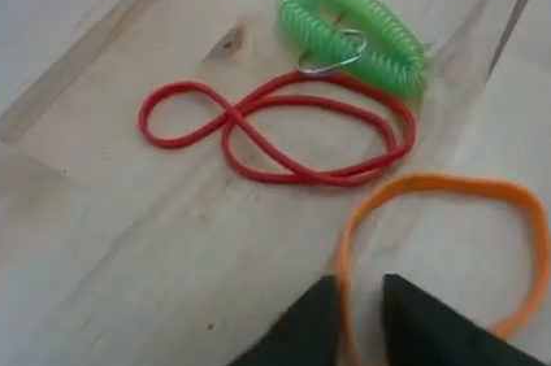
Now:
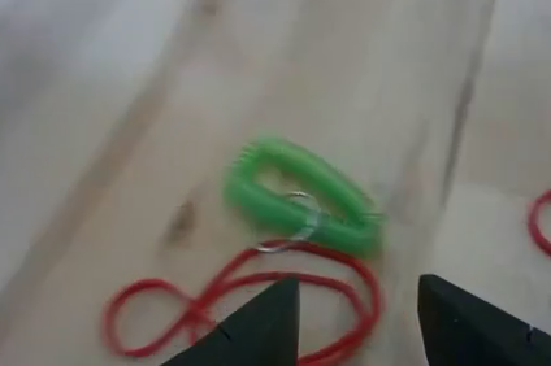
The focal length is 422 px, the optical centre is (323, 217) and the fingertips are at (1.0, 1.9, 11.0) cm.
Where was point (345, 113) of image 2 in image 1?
out of view
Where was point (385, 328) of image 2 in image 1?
[414, 160]
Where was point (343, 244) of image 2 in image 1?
[386, 85]
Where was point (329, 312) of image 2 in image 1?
[362, 139]
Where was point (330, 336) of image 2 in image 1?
[359, 158]
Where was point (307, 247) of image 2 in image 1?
[349, 80]
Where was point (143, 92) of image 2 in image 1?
out of view
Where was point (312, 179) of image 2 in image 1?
[365, 19]
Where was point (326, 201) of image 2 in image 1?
[376, 42]
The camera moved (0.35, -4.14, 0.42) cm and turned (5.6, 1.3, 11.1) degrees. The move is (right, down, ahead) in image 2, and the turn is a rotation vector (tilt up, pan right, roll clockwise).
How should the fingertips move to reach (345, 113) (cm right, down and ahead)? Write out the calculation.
In image 1: out of view, so can't triangulate
Estimated depth ≈ 16.4 cm
Right of the camera = (x - centre x) · depth / focal length = (345 - 323) · 16.4 / 422 = 0.9 cm
Down from the camera = (y - centre y) · depth / focal length = (113 - 217) · 16.4 / 422 = -4.0 cm
Offset = (right, down, depth) - fingertips = (0.9, -4.0, 16.4) - (1.0, 1.9, 11.0) = (-0.1, -5.9, 5.4) cm
Between the fingers? no
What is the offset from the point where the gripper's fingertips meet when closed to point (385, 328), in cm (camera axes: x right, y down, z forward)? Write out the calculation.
In image 1: (414, 160)
Lens distortion: small
Without the rotation = (414, 160) rotated by (-5.6, -1.3, -11.1) degrees = (395, 186)
Shift in y = 186 - 328 = -142 px
Pixels from centre = 186 - 217 = -31 px
Depth = (focal length · move down - pixels from centre · move ahead) / shift = (422 · (-4.14) - (-31) · 0.42) / (-142) = (-1747.08 - (-13.02)) / (-142) = -1734.06 / (-142) = 12.2 cm
Right of the camera = (x - centre x) · depth / focal length = (385 - 323) · 12.2 / 422 = 1.8 cm
Down from the camera = (y - centre y) · depth / focal length = (328 - 217) · 12.2 / 422 = 3.2 cm
Offset = (right, down, depth) - fingertips = (1.8, 3.2, 12.2) - (1.0, 1.9, 11.0) = (0.8, 1.3, 1.2) cm
Between the fingers? maybe
